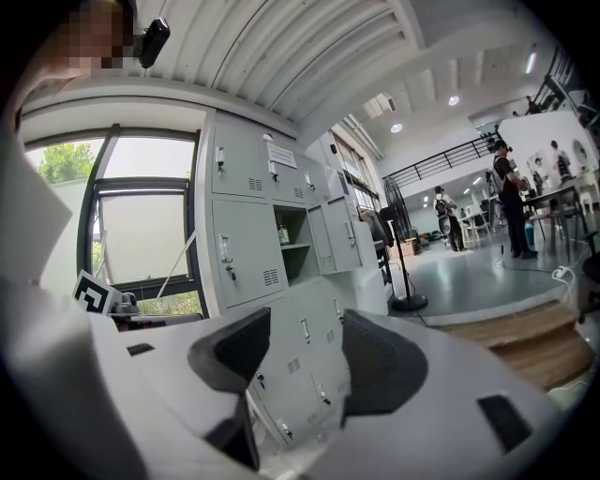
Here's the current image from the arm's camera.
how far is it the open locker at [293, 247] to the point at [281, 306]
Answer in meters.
0.333 m.
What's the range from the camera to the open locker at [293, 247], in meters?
0.805 m.
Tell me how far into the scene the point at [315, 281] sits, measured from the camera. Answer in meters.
0.773 m.
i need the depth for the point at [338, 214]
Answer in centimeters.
78.2 cm.
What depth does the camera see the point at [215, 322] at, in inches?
2.4 in.
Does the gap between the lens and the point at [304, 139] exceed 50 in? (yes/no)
Yes.
